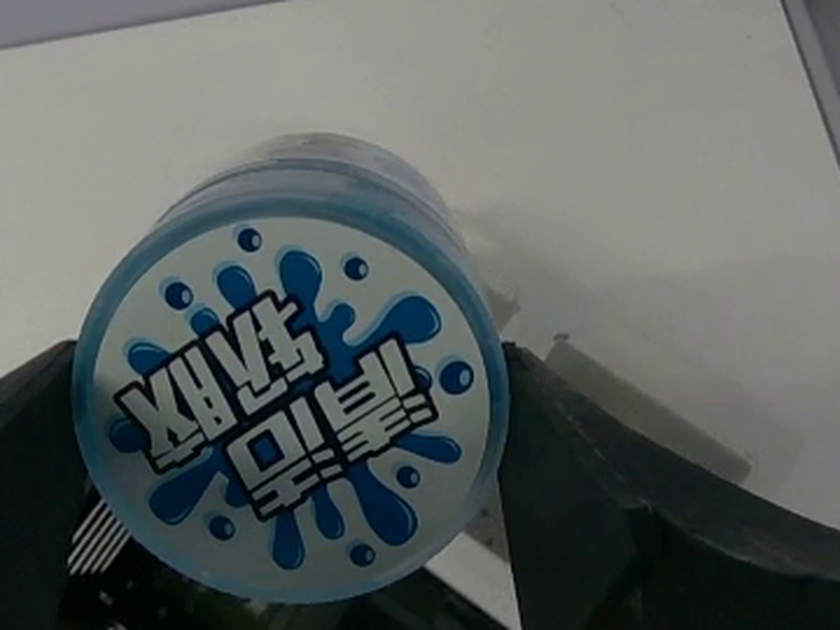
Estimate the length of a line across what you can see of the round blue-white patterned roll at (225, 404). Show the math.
Physical size ≈ 6.2 cm
Endpoints: (88, 459), (482, 302)
Size in pixels = √((482 - 88)² + (459 - 302)²) = 424 px
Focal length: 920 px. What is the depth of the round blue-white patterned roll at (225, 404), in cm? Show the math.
Distance from the camera = focal length · physical size / size in pixels = 920 · 6.2 / 424 = 13.5 cm
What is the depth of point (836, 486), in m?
0.41
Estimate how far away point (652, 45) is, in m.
0.49
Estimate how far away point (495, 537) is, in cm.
29.4
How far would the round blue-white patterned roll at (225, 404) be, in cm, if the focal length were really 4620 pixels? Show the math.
Distance from the camera = focal length · physical size / size in pixels = 4620 · 6.2 / 424 = 67.6 cm
